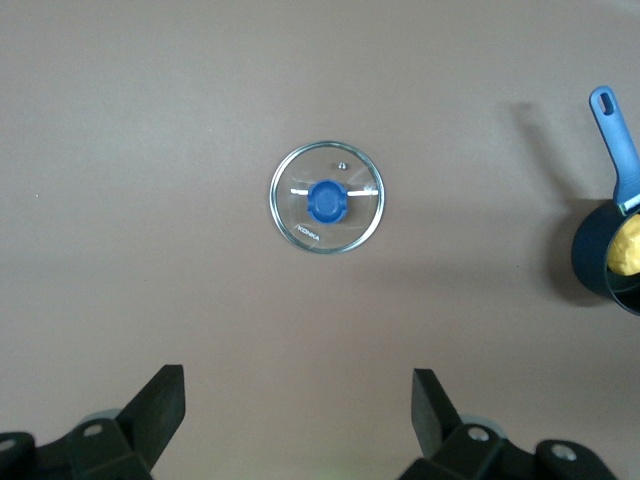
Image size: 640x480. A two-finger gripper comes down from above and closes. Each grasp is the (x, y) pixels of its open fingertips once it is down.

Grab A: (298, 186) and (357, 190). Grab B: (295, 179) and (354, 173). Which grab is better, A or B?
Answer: A

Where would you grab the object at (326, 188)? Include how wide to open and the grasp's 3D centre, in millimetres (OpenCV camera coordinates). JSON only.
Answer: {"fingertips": [[299, 206], [353, 194]], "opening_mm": 79, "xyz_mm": [5, -63, 564]}

